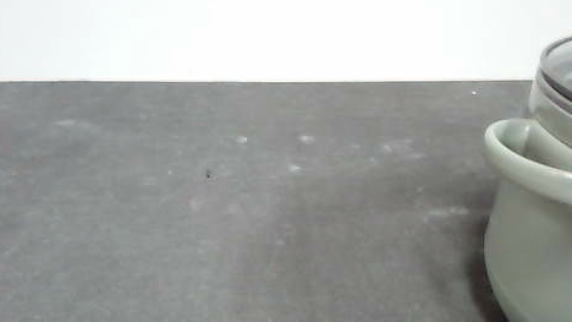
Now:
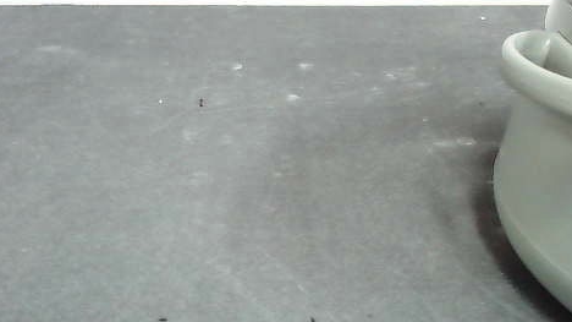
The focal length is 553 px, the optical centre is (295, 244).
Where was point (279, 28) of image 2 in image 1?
[282, 103]
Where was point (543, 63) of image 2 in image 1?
[522, 148]
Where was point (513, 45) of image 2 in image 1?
[494, 134]
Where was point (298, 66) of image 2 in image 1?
[300, 139]
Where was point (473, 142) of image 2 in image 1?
[466, 211]
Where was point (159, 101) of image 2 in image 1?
[168, 172]
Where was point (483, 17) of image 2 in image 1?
[474, 92]
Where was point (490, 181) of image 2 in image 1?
[482, 250]
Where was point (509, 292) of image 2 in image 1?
out of view
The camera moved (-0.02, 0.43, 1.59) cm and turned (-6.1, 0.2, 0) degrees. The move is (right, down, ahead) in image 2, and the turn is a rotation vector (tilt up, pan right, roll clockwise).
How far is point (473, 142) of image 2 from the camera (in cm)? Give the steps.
In image 1: (466, 211)
Lens distortion: small
With the camera's turn undone = (466, 211) rotated by (6.1, -0.2, 0) degrees = (466, 151)
Disparity in y = 151 − 142 = 9 px, too small to triangulate
Depth by eye ≈ 41.1 cm
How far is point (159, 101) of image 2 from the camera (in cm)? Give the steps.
In image 1: (168, 172)
Lens distortion: small
With the camera's turn undone = (168, 172) rotated by (6.1, -0.2, 0) degrees = (163, 111)
Disparity in y = 111 − 101 = 10 px
Pixels from centre = 111 − 244 = -133 px
Depth = (focal length × move down − pixels from centre × move ahead) / disparity = (553 × 0.43 − (-133) × 1.59) / 10 = (237.79 − (-211.47)) / 10 = 449.26 / 10 = 44.9 cm
